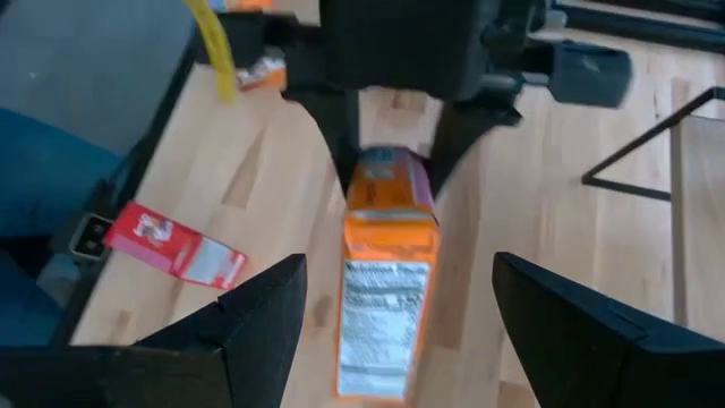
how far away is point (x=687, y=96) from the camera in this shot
Roughly 478mm.
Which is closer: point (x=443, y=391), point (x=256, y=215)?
Point (x=443, y=391).
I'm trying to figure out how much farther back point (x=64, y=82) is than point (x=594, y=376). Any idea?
Roughly 1187mm.
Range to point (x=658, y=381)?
Roughly 51mm.
